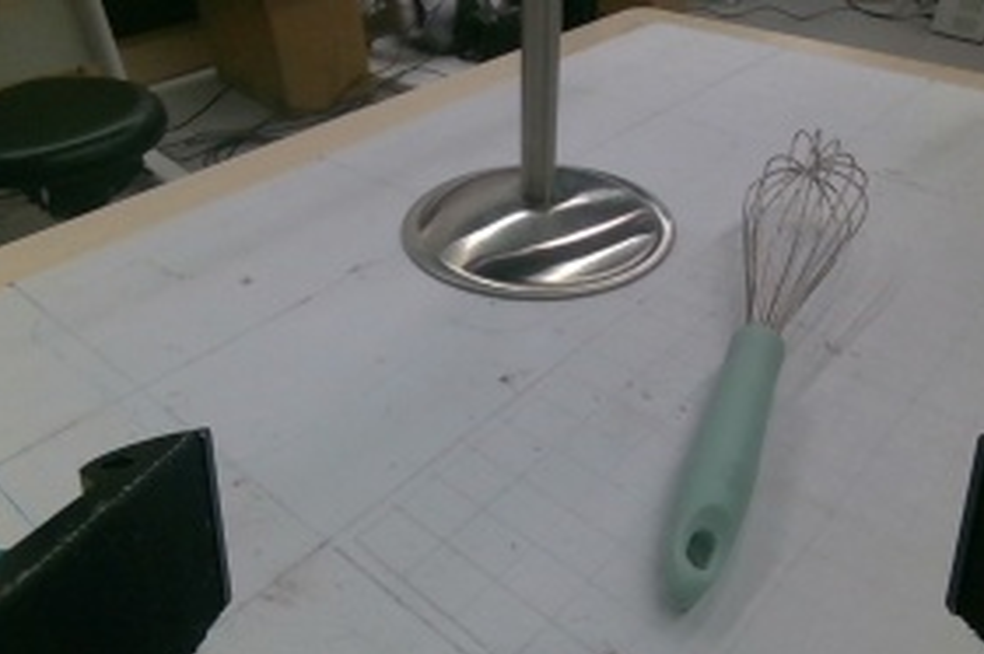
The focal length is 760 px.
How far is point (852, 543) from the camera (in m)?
0.259
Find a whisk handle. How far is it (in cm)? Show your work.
Position in the image: (719, 470)
Edges: (686, 456), (753, 477)
Apparent span = sqrt((753 - 686)**2 + (477 - 456)**2) = 70 px
Actual span ~ 2.3 cm
Depth = focal length * actual span / apparent span = 760 * 2.3 / 70 = 25.0 cm
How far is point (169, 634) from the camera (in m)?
0.080
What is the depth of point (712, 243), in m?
0.410
